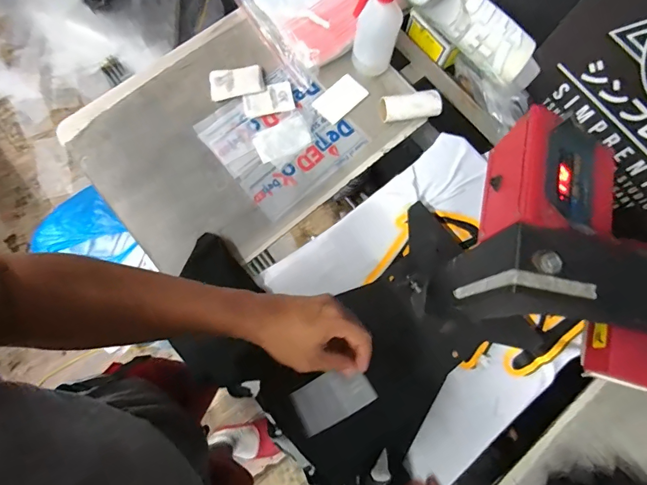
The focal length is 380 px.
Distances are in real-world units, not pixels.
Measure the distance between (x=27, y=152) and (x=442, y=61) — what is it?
5.200 ft

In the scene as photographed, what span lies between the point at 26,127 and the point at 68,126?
3.664 feet

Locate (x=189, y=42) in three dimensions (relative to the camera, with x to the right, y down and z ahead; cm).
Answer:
(-25.7, -38.3, 73.8)

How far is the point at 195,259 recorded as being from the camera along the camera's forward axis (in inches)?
25.02

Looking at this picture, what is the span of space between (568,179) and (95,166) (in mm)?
704

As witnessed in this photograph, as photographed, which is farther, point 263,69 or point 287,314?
point 263,69

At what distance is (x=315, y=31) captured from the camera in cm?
70.5

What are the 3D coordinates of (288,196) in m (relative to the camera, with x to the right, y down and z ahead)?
(-0.061, -0.080, 0.666)

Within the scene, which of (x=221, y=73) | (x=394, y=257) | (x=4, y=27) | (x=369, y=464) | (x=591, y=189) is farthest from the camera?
(x=4, y=27)

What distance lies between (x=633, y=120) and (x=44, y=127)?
1.830 metres

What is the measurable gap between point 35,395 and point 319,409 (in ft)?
0.935

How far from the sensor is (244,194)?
2.176 feet

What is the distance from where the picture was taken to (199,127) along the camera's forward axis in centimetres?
69.3

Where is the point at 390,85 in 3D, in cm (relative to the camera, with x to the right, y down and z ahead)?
(12.6, -29.6, 72.4)

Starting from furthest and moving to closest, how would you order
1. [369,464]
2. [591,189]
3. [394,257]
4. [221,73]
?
[221,73] → [394,257] → [369,464] → [591,189]

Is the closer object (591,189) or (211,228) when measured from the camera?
(591,189)

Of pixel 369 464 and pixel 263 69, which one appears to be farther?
pixel 263 69

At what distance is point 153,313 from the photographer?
0.354 meters

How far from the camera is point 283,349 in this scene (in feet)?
1.257

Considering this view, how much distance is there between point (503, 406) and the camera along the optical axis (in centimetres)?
59.6

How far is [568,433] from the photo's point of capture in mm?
591

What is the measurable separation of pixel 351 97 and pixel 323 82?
0.060 m

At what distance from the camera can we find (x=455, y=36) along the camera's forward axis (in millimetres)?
690
